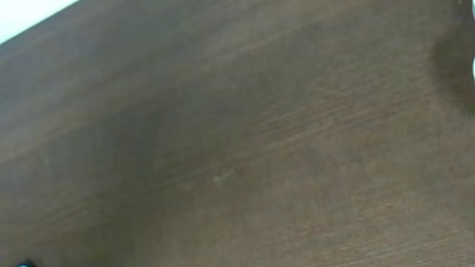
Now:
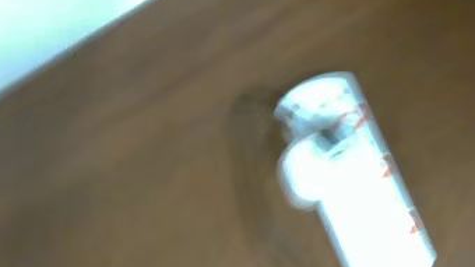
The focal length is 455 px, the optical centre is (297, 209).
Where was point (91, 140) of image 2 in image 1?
[217, 36]
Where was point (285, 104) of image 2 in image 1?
out of view
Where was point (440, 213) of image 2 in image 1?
out of view
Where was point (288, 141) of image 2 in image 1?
[468, 58]
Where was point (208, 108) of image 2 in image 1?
[367, 8]
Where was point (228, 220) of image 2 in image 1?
[371, 147]
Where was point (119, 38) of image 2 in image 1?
out of view
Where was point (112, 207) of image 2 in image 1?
[229, 115]
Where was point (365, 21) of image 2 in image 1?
out of view
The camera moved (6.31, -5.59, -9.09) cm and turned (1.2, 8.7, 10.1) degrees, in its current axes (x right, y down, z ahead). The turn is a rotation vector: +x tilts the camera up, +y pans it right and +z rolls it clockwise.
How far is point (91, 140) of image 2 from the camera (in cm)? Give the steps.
In image 1: (217, 36)
Lens distortion: small
Corrected for the turn = (217, 36) rotated by (-1.2, -8.7, -10.1) degrees = (115, 63)
Shift in y = 63 - 140 = -77 px
Pixels from centre = 63 - 209 = -146 px
Depth = (focal length * move down - pixels from centre * move ahead) / shift = (455 * (-5.59) - (-146) * (-9.09)) / (-77) = (-2543.45 - 1327.14) / (-77) = -3870.59 / (-77) = 50.3 cm
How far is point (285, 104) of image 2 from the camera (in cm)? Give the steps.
In image 1: out of view, so can't triangulate
Estimated depth ~ 42.2 cm
